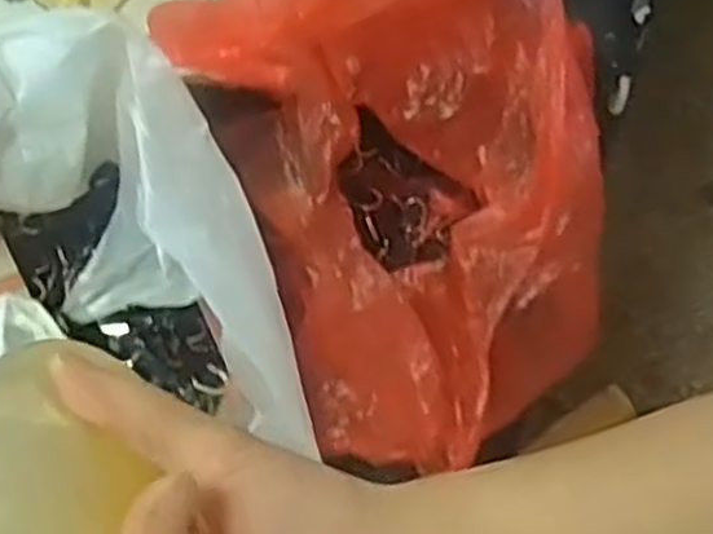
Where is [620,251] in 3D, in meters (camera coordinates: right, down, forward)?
(0.347, -0.025, 1.329)

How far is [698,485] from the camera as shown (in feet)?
0.962

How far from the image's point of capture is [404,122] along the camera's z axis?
1.526 feet

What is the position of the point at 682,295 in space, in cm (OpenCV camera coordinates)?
(43.0, 3.3, 134.7)

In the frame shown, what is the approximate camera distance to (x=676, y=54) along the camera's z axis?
4.323ft

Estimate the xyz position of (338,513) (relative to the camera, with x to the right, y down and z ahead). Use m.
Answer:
(-0.007, 0.069, 0.272)

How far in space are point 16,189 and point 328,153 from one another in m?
0.144

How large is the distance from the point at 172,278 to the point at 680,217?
3.445 ft

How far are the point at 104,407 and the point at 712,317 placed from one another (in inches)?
47.83

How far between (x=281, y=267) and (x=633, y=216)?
948 millimetres

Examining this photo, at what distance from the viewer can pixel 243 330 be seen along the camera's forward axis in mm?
419

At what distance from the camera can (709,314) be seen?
135.0cm

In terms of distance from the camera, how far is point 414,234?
52.9 centimetres

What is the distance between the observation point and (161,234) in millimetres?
411

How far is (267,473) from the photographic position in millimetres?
269

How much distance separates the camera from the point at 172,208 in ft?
1.336
